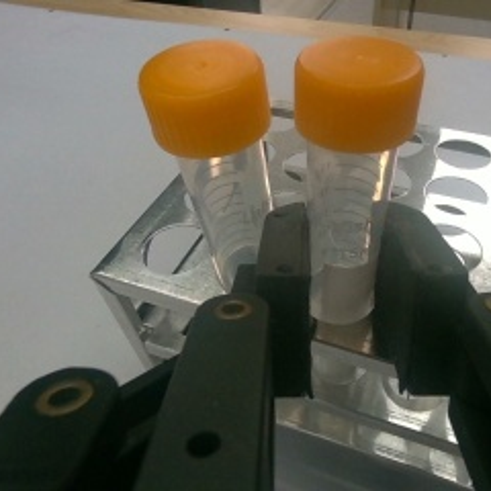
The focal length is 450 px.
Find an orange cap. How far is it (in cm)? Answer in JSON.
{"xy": [203, 95], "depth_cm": 6.7}
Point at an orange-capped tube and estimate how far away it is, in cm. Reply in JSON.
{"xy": [361, 74], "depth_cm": 5.9}
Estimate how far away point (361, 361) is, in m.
0.094
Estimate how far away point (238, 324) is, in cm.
6.8
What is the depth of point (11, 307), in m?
0.199
